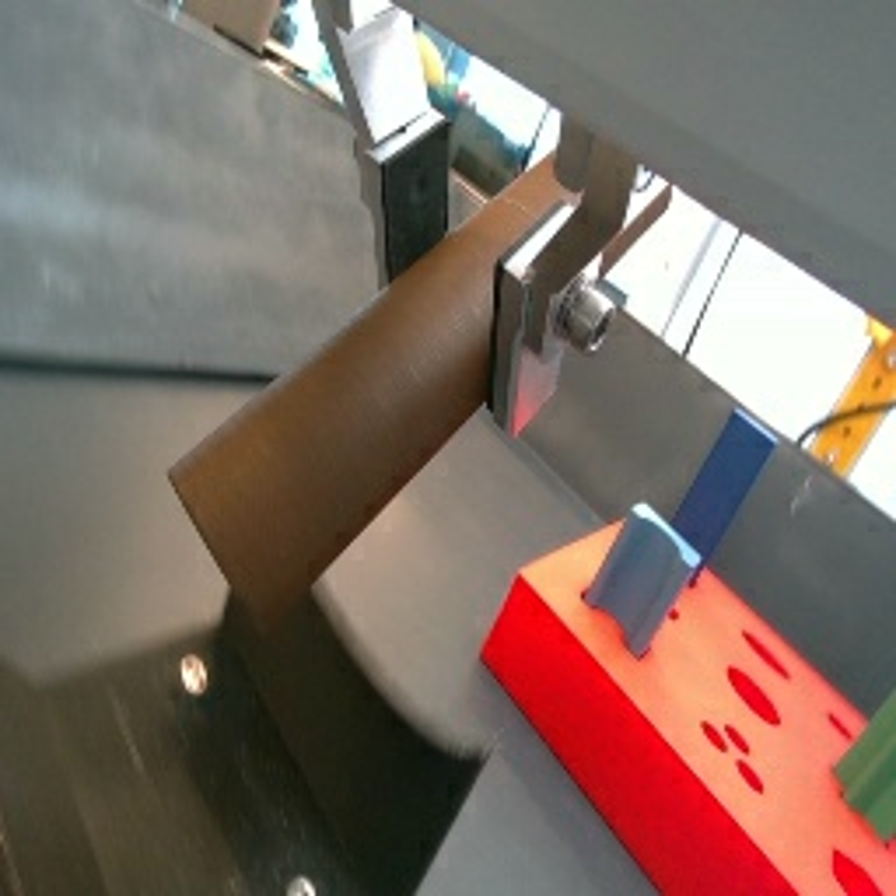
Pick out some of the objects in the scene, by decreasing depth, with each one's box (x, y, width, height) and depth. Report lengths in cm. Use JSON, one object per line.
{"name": "blue plastic piece", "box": [672, 410, 105, 157], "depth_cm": 38.3}
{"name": "blue plastic piece", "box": [584, 504, 116, 154], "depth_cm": 30.3}
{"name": "red block with holes", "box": [483, 525, 413, 371], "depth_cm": 26.8}

